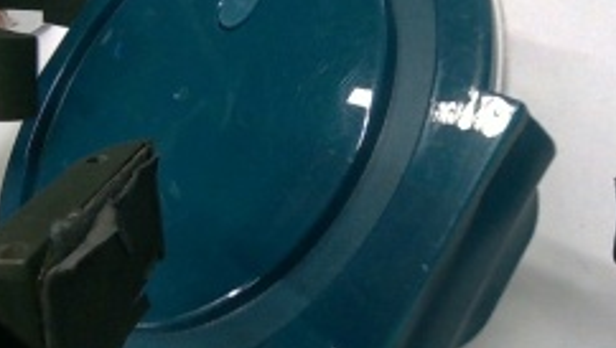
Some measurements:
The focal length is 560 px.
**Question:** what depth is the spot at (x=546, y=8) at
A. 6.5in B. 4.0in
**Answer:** A

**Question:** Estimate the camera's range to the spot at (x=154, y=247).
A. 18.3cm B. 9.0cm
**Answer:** B

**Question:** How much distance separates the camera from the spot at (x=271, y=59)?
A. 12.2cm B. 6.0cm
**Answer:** A

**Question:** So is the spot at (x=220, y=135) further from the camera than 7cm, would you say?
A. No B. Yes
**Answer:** B

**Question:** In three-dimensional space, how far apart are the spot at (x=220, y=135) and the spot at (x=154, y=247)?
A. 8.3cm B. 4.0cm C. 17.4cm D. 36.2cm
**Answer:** B

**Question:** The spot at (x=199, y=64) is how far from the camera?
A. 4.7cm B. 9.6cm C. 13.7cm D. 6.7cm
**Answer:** C

